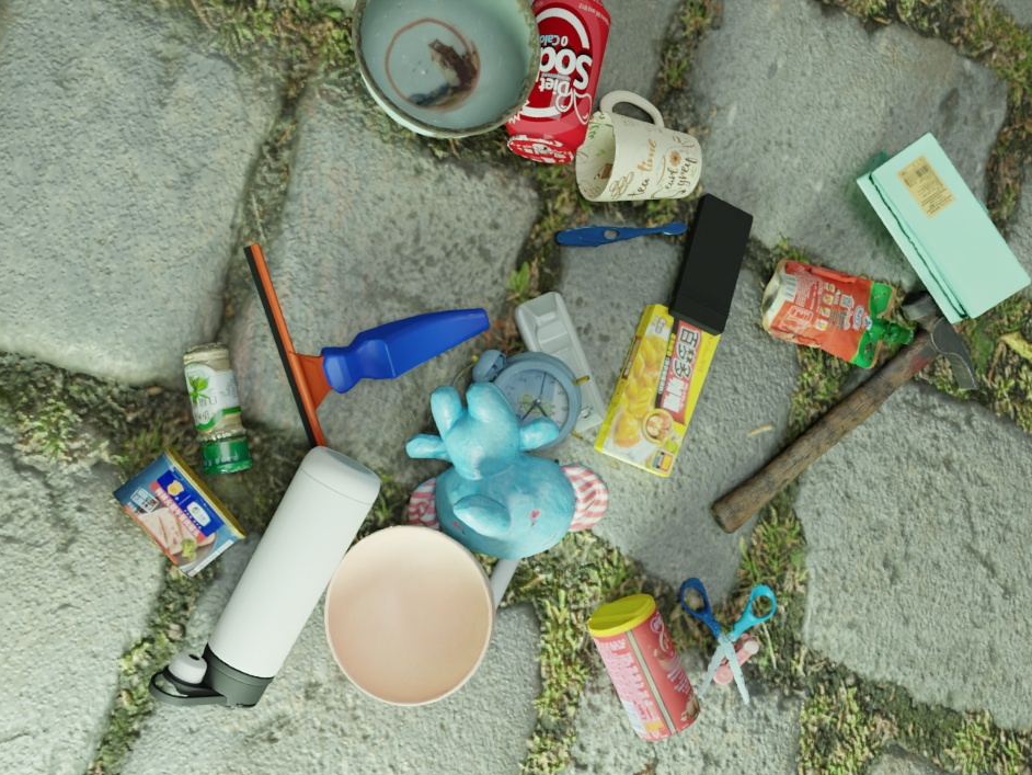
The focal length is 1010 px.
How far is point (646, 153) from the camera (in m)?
0.91
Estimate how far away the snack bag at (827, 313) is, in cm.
100.0
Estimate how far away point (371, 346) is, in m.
0.86
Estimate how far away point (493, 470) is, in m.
0.80
